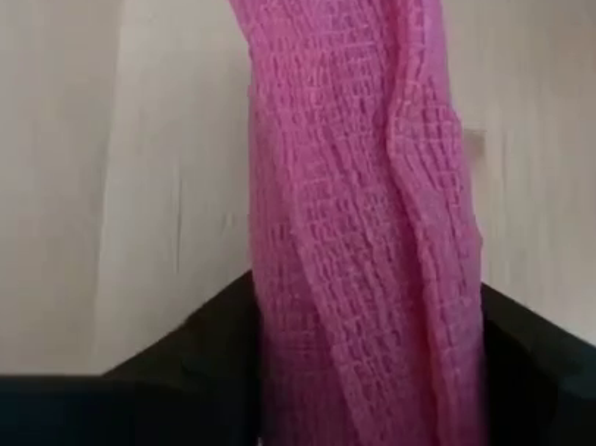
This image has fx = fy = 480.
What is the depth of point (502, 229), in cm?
13.1
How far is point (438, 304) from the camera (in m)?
0.071
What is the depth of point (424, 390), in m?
0.072
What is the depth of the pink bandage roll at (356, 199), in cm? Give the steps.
Real span ≈ 3.7 cm
Edges: (250, 208), (469, 190)
Span in pixels = √((469 − 250)² + (208 − 190)²) = 220 px
Depth = focal length × real span ÷ span in pixels = 480 × 3.7 ÷ 220 = 8.1 cm
